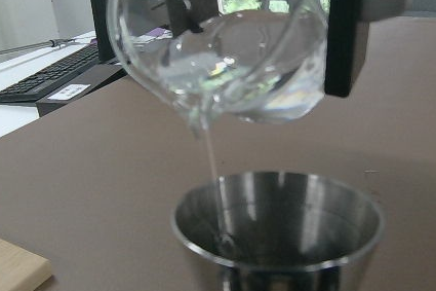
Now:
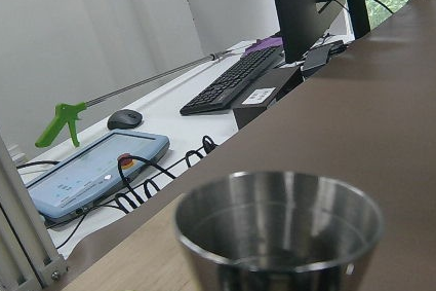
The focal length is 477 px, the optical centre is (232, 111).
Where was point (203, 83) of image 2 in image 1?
[32, 70]
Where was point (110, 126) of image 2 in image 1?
out of view
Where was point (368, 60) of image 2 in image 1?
hidden
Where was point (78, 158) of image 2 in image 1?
out of view
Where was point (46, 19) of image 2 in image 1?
out of view
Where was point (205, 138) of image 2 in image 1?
out of view
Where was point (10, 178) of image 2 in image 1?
out of view
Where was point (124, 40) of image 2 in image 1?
out of view
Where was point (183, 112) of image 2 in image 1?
out of view
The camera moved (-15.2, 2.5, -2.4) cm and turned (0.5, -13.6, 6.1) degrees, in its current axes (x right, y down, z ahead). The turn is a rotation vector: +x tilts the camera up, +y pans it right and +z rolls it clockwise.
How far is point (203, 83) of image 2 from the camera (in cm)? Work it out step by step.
Same point in image 1: (32, 70)
Lens distortion: small
Corrected for the turn = (32, 70) rotated by (-0.5, 13.6, -6.1) degrees = (152, 91)
Shift in x = 152 - 203 = -51 px
Pixels from centre = 152 - 232 = -80 px
Depth = (focal length * move right - pixels from centre * move ahead) / shift = (477 * (-15.2) - (-80) * (-2.4)) / (-51) = (-7250.4 - 192) / (-51) = -7442.4 / (-51) = 145.9 cm
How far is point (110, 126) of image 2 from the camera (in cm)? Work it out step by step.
Same point in image 1: out of view, so can't triangulate
Depth: about 128.2 cm
